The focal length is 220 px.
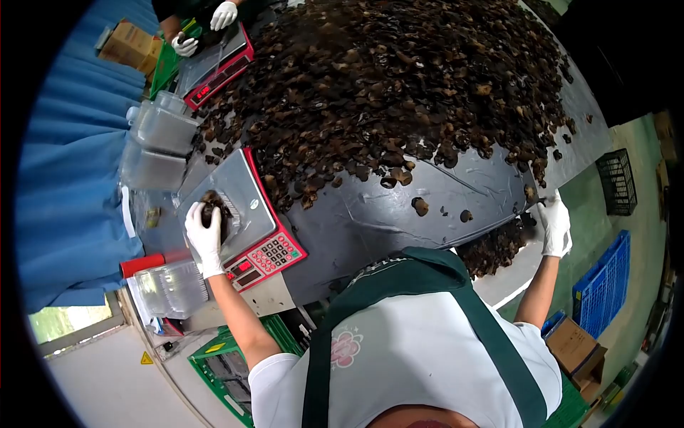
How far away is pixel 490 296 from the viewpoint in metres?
0.69

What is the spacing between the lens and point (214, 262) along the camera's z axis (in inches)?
15.17

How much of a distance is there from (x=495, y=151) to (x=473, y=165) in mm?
80

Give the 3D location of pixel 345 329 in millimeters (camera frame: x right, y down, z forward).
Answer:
(-5, 136, 246)

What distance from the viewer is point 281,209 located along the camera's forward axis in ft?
1.75

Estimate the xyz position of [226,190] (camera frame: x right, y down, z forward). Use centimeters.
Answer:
(-29.2, -6.8, 45.6)

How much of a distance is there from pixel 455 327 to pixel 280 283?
1.524 ft

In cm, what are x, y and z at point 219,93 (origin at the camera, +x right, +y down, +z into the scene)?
(-43.6, -42.1, 55.0)

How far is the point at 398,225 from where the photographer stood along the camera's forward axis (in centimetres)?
50.2

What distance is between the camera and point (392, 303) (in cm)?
25.4

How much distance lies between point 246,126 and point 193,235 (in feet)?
1.15

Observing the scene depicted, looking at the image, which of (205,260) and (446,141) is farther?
(446,141)

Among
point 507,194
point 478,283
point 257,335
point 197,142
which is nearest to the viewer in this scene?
point 257,335

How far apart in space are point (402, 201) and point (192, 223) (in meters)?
0.47

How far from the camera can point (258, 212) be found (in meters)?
0.45

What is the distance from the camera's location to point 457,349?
0.603ft

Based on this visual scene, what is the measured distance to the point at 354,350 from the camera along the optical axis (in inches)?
8.74

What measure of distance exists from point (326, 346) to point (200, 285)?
56.1 cm

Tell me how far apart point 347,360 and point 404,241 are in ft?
1.09

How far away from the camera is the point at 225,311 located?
1.211ft

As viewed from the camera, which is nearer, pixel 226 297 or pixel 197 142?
pixel 226 297

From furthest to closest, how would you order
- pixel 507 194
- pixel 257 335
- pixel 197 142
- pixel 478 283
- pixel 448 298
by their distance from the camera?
pixel 478 283
pixel 197 142
pixel 507 194
pixel 257 335
pixel 448 298
